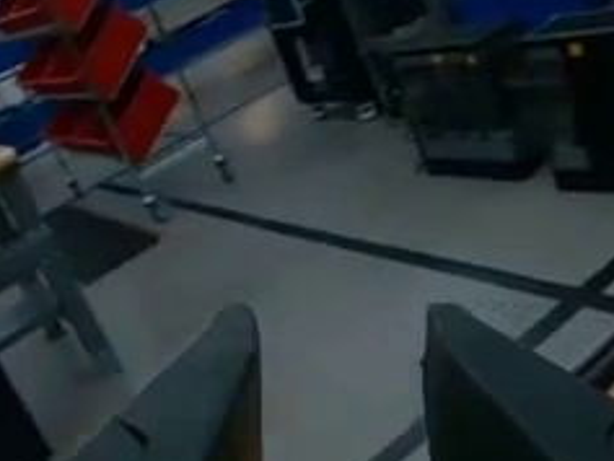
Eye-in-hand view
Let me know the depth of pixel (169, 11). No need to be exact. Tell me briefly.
About 4.5 meters from the camera.
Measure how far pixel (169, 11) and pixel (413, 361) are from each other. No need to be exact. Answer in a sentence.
It comes to 2.9 meters.
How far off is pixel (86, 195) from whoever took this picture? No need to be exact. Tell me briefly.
Somewhere near 4.9 meters.
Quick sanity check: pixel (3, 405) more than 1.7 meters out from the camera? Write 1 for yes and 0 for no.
1
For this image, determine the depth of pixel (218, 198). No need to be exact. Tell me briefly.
Roughly 4.1 meters from the viewpoint.
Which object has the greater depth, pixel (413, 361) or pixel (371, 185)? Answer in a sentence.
Pixel (371, 185) is the more distant one.
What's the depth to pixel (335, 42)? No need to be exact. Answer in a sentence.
That's 4.4 meters.
